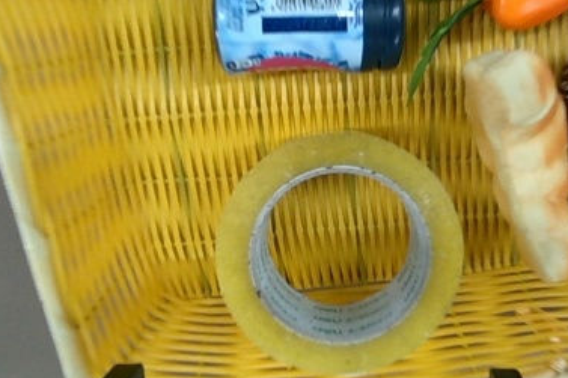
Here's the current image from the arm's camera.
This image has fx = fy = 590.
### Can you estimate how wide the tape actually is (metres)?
0.110

